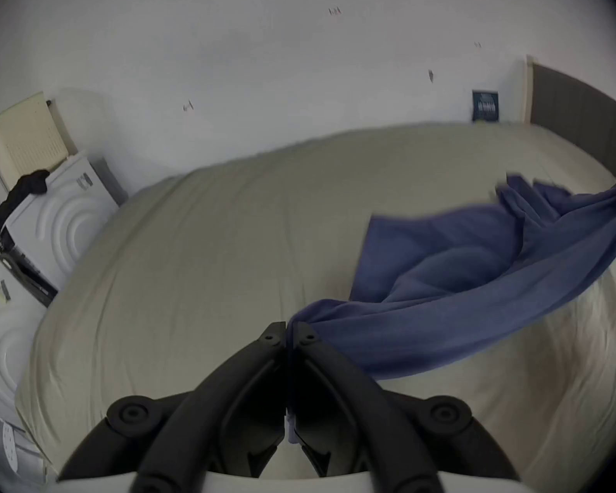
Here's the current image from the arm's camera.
What distance is pixel x=125, y=188 from the camera at, in millimetres? Answer in JSON.
Answer: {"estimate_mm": 930}
Which sits further from the lens, pixel x=305, y=236 or pixel x=419, y=58? Answer in JSON.
Answer: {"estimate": "pixel x=419, y=58"}
closer to camera: pixel x=459, y=98 or pixel x=256, y=333? Answer in JSON.
Answer: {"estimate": "pixel x=256, y=333"}
Please tell me the depth of pixel x=420, y=97 as seen from the camera. Use millimetres. Answer in JSON.
Answer: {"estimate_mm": 678}
Quick one: depth of pixel x=245, y=215, in millimetres? Answer in JSON.
Answer: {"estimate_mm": 454}
